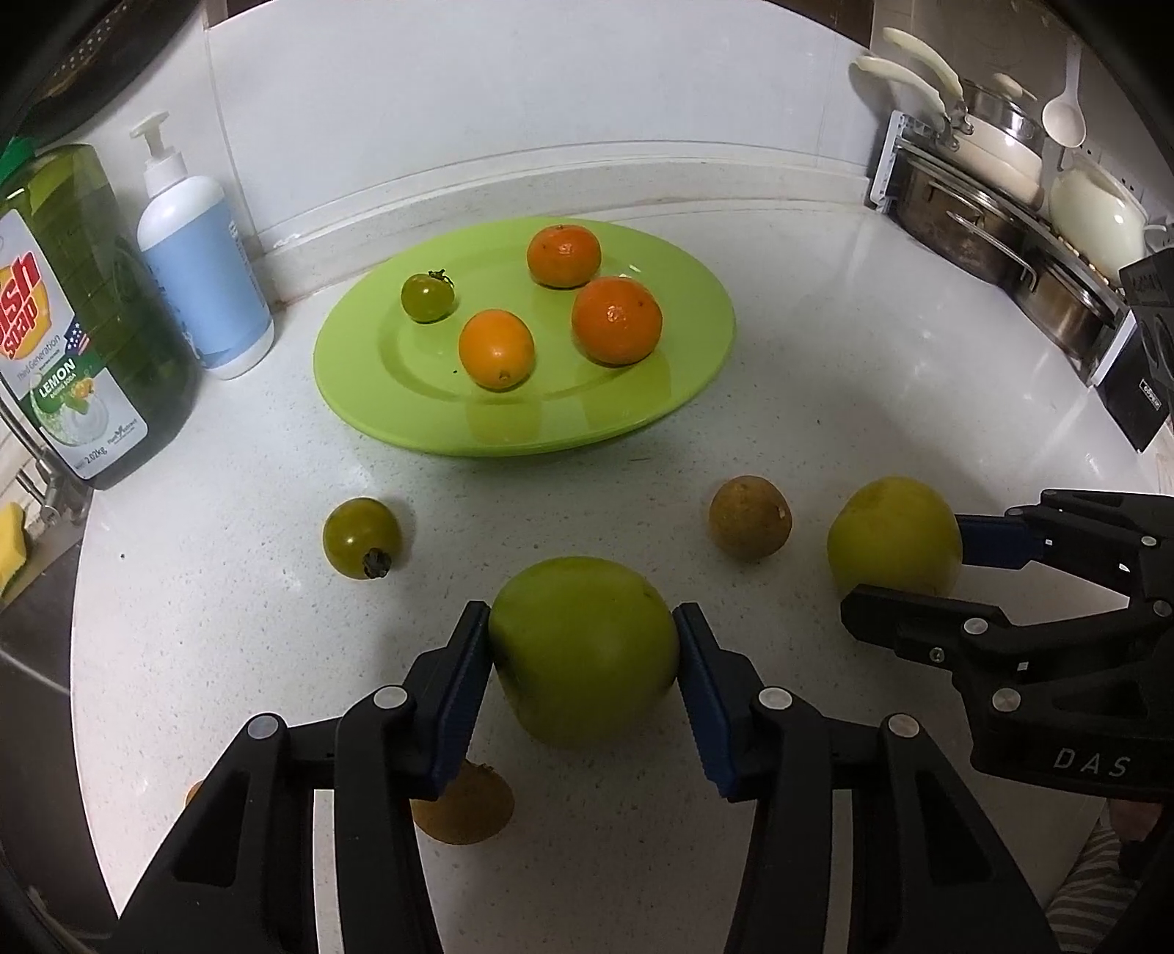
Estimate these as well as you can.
I need the width of the green apple located at (580, 634). Give it in centimetres. Number only.
Answer: 4.2
Depth estimate for the brown fruit located at (748, 511), please. Give it in centimetres. Number only.
Answer: 13.7
depth from camera for the lime green plate
Give it in centimetres. Number only.
Answer: 19.3
